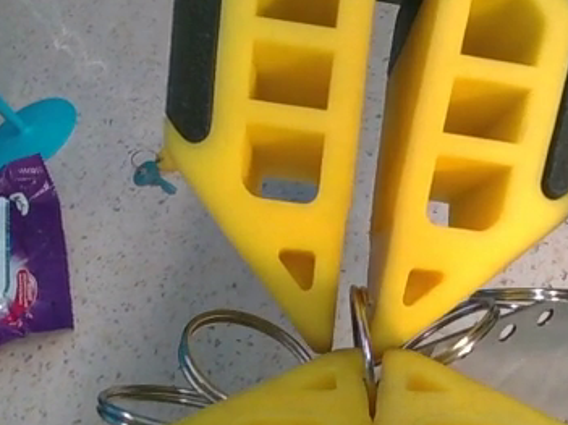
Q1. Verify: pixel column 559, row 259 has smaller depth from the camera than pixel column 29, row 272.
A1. yep

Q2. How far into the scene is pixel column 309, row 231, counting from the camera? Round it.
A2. roughly 9 cm

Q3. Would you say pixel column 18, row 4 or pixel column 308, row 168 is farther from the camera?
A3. pixel column 18, row 4

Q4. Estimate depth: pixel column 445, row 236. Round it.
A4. roughly 8 cm

